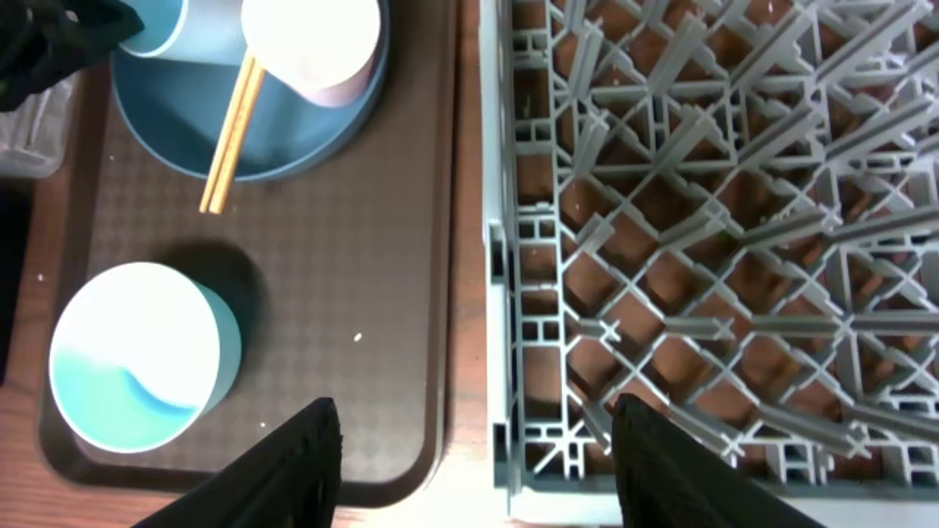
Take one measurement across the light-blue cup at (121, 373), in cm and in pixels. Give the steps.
True size ≈ 12.2 cm
Edges: (70, 425), (206, 289)
Apparent size = √((206 - 70)² + (425 - 289)²) = 192 px
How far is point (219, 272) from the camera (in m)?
0.353
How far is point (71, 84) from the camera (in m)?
0.379
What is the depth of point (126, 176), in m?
0.373
